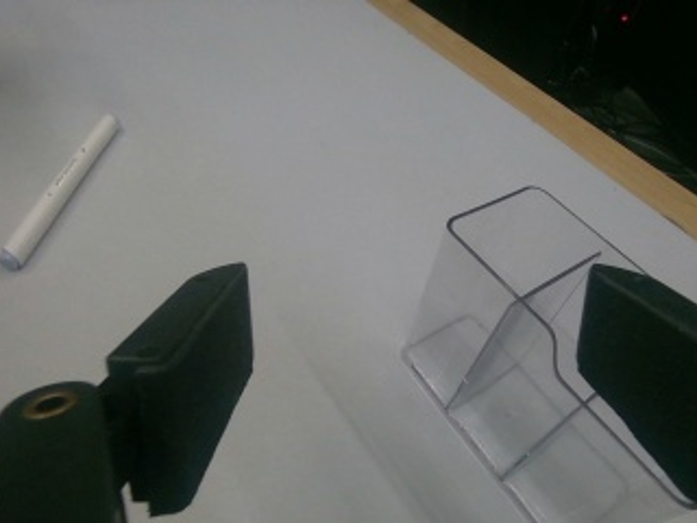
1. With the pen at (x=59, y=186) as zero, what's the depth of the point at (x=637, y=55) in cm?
147.6
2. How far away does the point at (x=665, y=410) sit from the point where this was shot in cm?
7.6
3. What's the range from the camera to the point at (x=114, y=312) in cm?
26.2
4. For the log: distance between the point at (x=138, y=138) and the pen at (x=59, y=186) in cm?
7.9
